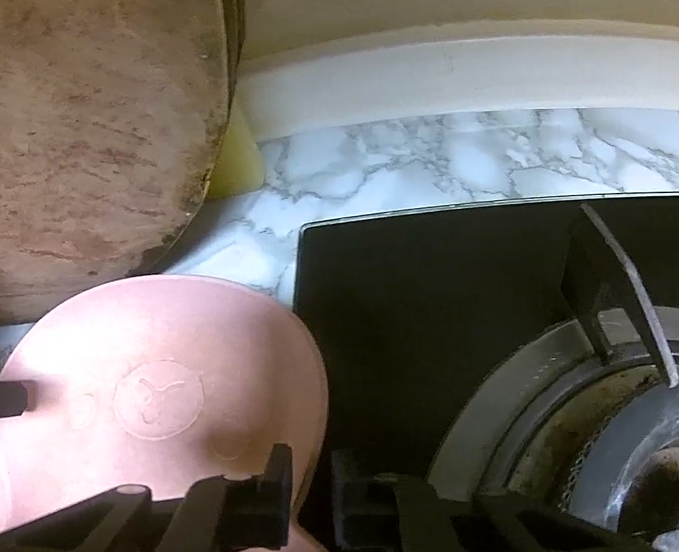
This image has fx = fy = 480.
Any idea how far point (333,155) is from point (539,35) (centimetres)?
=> ~14.9 cm
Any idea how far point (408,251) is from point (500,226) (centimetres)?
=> ~4.8 cm
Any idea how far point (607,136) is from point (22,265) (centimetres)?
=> ~34.9 cm
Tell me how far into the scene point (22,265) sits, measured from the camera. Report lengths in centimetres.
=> ~22.8 cm
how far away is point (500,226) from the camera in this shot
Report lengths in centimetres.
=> ~23.3 cm
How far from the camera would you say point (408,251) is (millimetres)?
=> ~237 mm
